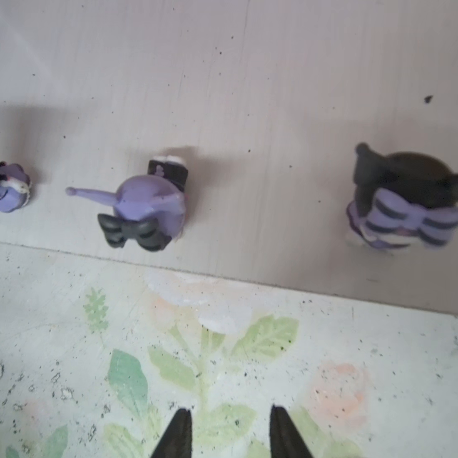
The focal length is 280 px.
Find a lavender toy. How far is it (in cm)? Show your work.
Location: (147, 202)
Edge pixels: (126, 180), (151, 251)
Apparent size = sqrt((151 - 126)^2 + (251 - 180)^2) = 75 px
Physical size ≈ 3.4 cm
Distance from the camera = focal length * physical size / apparent size = 280 * 3.4 / 75 = 12.7 cm
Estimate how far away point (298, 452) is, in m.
0.072
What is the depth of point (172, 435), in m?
0.079
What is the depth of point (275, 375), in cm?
20.9
